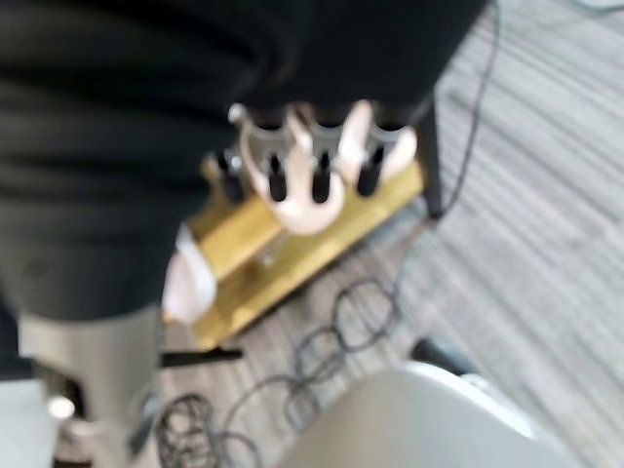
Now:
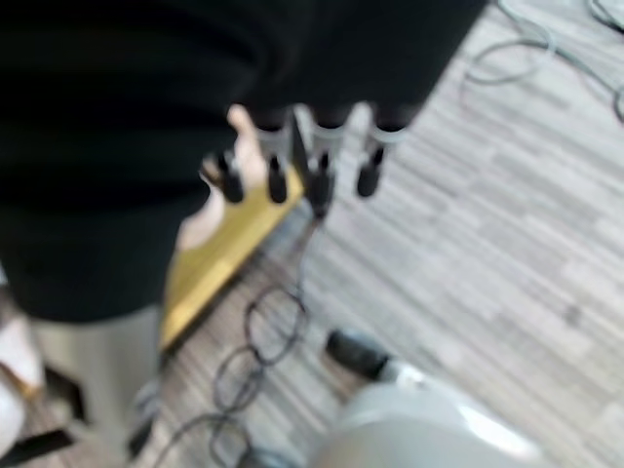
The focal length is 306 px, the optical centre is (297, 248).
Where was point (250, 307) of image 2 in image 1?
[341, 293]
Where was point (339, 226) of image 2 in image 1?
[455, 231]
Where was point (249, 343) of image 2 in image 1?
[334, 326]
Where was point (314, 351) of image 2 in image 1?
[397, 352]
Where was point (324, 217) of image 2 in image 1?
[439, 219]
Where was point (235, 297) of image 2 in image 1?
[329, 281]
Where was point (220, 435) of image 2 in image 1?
[295, 398]
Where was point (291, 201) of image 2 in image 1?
[406, 197]
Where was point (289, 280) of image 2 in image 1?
[386, 276]
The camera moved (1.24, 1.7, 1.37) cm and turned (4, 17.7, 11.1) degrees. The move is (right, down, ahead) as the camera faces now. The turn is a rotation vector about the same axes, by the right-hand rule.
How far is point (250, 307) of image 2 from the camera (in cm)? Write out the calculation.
Same point in image 1: (341, 293)
Lens distortion: small
Without the rotation = (341, 293) rotated by (-4, -17.7, -11.1) degrees = (256, 315)
Shift in y = 315 - 307 = 8 px, too small to triangulate
Depth ≈ 62.5 cm
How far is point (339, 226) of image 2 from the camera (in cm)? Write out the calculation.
Same point in image 1: (455, 231)
Lens distortion: small
Without the rotation = (455, 231) rotated by (-4, -17.7, -11.1) degrees = (345, 235)
Shift in y = 235 - 226 = 9 px, too small to triangulate
Depth ≈ 63.9 cm
